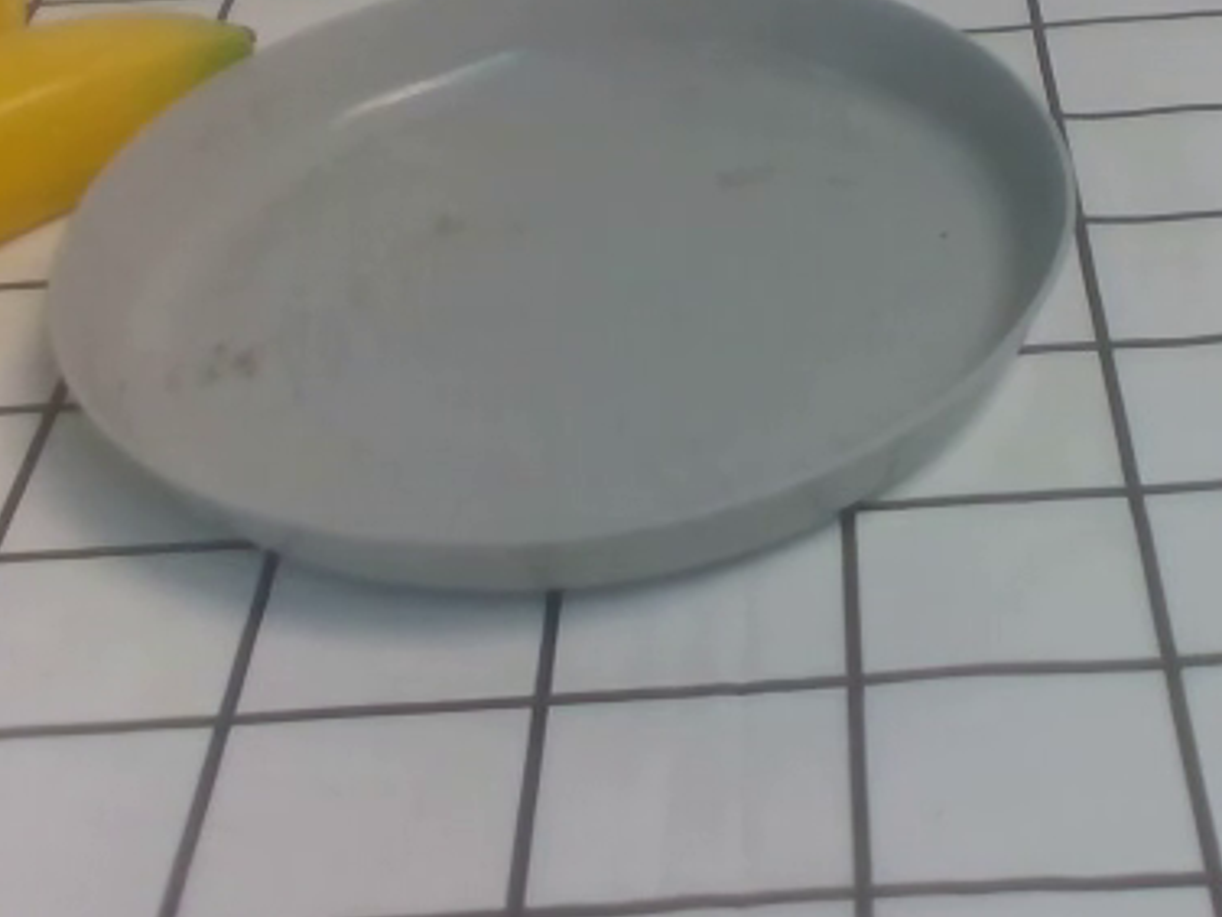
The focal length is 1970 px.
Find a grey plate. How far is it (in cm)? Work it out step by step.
Pixel: (560, 255)
Edge pixels: (46, 295), (1065, 262)
Apparent span = sqrt((1065 - 46)**2 + (295 - 262)**2) = 1020 px
Real span ~ 18.8 cm
Depth = focal length * real span / apparent span = 1970 * 18.8 / 1020 = 36.3 cm
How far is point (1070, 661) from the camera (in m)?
0.304
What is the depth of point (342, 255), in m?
0.397
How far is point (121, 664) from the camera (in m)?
0.317
